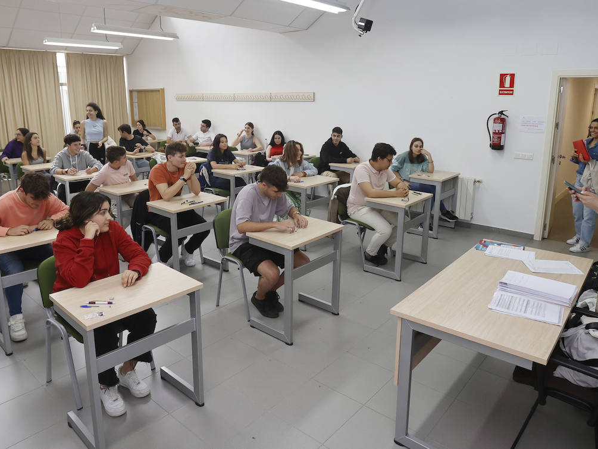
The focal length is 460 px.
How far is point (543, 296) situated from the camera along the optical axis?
225 cm

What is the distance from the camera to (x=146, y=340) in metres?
2.32

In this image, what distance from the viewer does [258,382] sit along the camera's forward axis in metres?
2.85

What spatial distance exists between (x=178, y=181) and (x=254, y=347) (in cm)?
199

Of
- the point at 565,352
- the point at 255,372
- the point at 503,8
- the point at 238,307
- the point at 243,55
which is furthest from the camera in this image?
the point at 243,55

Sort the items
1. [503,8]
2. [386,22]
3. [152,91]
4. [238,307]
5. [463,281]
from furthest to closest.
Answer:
1. [152,91]
2. [386,22]
3. [503,8]
4. [238,307]
5. [463,281]

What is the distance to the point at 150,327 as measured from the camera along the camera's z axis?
8.55 ft

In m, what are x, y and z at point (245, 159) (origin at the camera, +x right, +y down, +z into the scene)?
(-1.00, -1.21, 8.49)

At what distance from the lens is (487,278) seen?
252 cm

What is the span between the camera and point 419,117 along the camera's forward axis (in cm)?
653

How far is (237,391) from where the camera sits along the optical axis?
275 cm

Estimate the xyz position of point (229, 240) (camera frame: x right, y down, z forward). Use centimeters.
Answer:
(-56, 13, 371)

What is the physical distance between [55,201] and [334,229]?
2.16m

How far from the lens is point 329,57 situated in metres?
7.38

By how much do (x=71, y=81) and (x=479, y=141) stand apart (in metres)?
9.26

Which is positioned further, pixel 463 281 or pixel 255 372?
pixel 255 372

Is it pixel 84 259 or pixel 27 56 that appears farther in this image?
pixel 27 56

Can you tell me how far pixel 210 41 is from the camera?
9.21m

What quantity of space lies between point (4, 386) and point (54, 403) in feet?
1.37

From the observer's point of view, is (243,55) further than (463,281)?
Yes

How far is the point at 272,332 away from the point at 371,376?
83 cm

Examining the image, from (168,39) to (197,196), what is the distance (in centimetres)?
507

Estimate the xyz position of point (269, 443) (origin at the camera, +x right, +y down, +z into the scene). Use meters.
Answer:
(-0.15, 1.12, 2.34)
